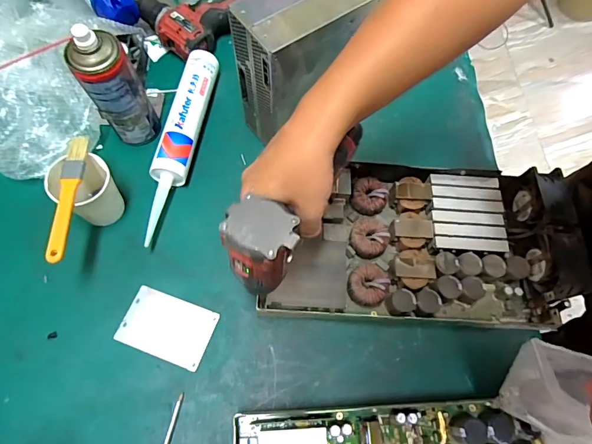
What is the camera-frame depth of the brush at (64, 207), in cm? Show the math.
Edges: (80, 135), (50, 264)
Physical size across the view ≈ 15.2 cm
Size in the image = √((80 − 50)² + (264 − 135)²) = 132 px
Focal length ≈ 390 px
Distance from the camera = focal length × physical size ÷ size in the image = 390 × 15.2 ÷ 132 = 44.9 cm
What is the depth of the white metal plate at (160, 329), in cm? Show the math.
Edges: (126, 313), (207, 346)
Physical size across the view ≈ 10.8 cm
Size in the image = √((207 − 126)² + (346 − 313)²) = 87 px
Distance from the camera = focal length × physical size ÷ size in the image = 390 × 10.8 ÷ 87 = 48.4 cm
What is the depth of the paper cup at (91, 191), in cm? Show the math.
Edges: (44, 190), (119, 190)
Physical size across the view ≈ 9.6 cm
Size in the image = 119 − 44 = 75 px
Distance from the camera = focal length × physical size ÷ size in the image = 390 × 9.6 ÷ 75 = 49.9 cm
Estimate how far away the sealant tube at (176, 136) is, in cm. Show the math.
Edges: (208, 51), (143, 245)
Physical size across the view ≈ 29.4 cm
Size in the image = √((208 − 143)² + (245 − 51)²) = 205 px
Distance from the camera = focal length × physical size ÷ size in the image = 390 × 29.4 ÷ 205 = 55.9 cm
